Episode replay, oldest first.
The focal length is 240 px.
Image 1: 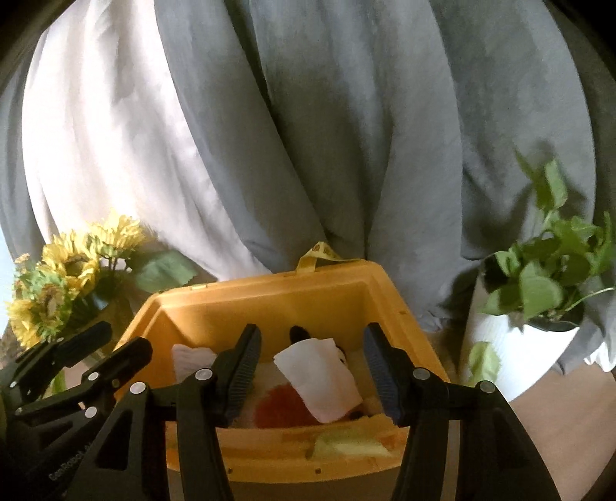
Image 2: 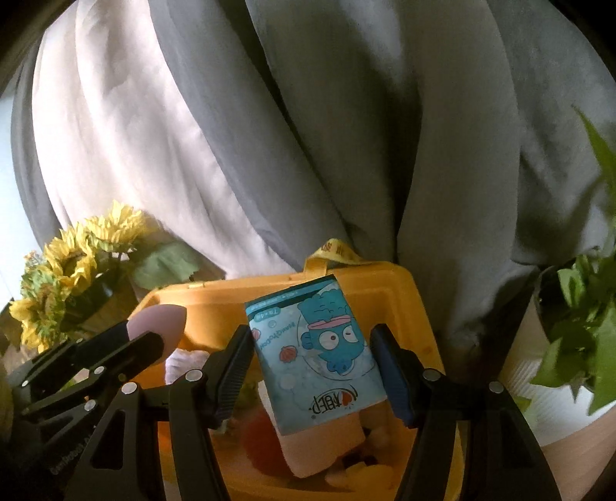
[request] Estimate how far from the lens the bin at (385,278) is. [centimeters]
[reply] approx. 19.5 centimeters
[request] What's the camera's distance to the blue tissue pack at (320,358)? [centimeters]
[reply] approx. 9.7 centimeters
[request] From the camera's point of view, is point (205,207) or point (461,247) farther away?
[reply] point (205,207)
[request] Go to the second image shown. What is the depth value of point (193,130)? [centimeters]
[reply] approx. 25.2 centimeters
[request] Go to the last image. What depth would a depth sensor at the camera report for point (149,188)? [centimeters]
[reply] approx. 22.7 centimeters
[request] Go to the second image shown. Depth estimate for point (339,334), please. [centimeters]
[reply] approx. 10.3 centimeters
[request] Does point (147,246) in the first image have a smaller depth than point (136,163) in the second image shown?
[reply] no
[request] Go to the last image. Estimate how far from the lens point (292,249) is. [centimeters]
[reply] approx. 25.4 centimeters
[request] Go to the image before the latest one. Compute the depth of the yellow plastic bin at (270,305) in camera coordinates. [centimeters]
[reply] approx. 26.6 centimeters
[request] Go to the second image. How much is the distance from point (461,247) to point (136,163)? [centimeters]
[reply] approx. 35.1 centimeters
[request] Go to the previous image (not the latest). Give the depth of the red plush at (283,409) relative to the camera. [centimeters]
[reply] approx. 20.6 centimeters
